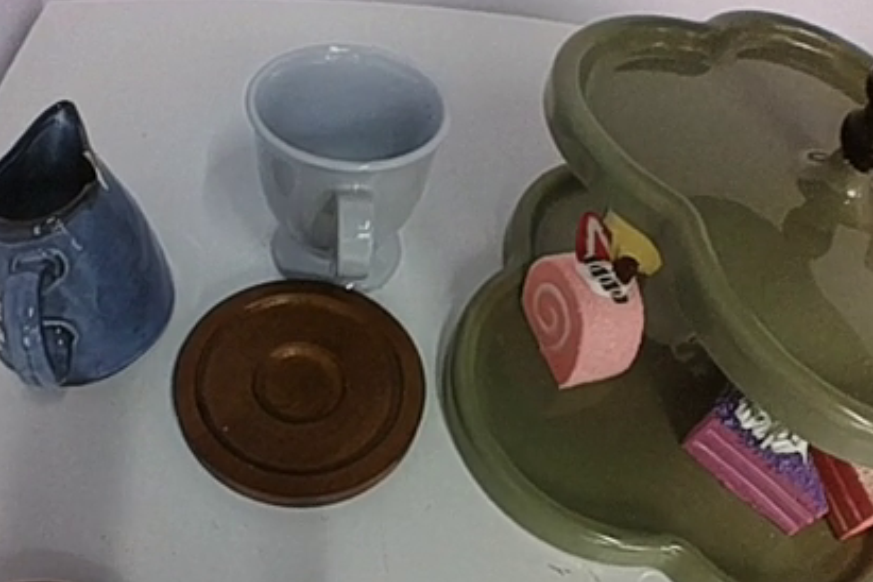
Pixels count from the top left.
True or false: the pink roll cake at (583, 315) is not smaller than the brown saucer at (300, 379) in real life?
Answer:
False.
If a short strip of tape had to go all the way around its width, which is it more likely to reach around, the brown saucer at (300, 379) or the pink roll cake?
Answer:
The pink roll cake.
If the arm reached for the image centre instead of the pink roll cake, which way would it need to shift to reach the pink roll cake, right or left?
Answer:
Right.
